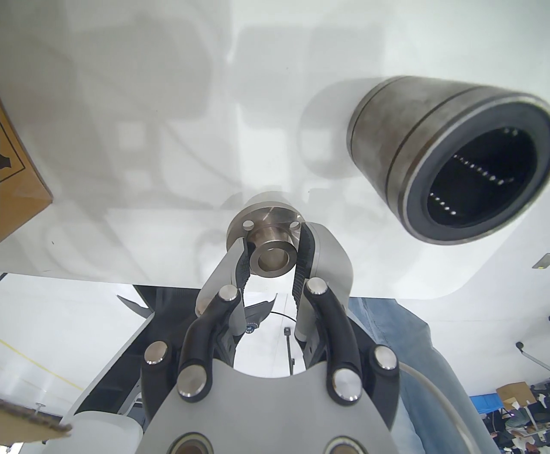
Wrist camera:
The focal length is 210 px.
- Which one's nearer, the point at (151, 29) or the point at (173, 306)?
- the point at (151, 29)
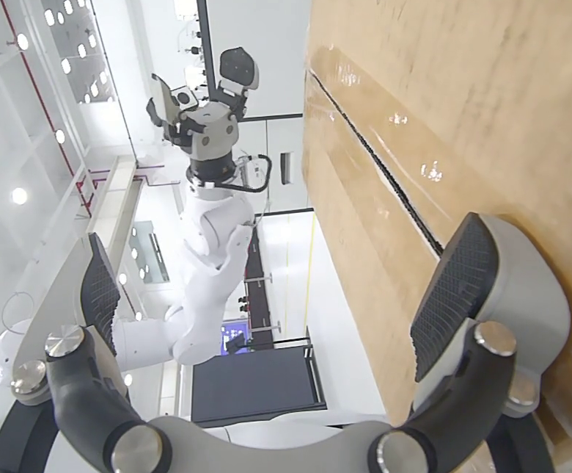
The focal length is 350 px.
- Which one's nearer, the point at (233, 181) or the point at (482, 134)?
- the point at (482, 134)
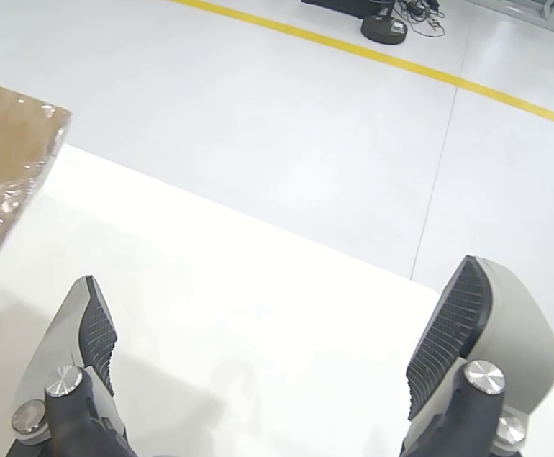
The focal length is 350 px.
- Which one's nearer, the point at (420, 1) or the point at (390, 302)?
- the point at (390, 302)
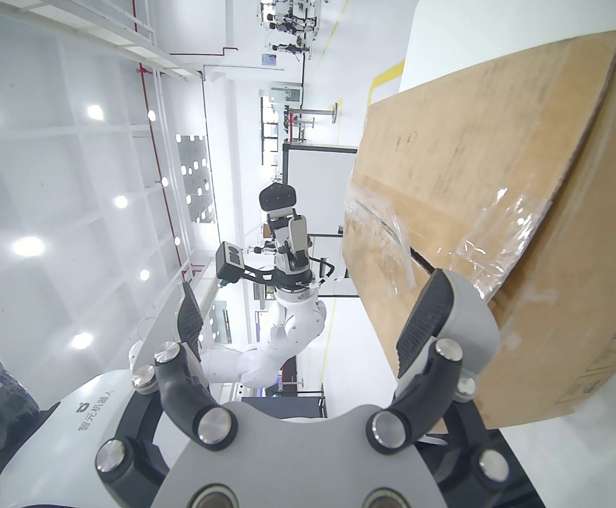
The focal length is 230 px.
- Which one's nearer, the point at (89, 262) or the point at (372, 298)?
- the point at (372, 298)
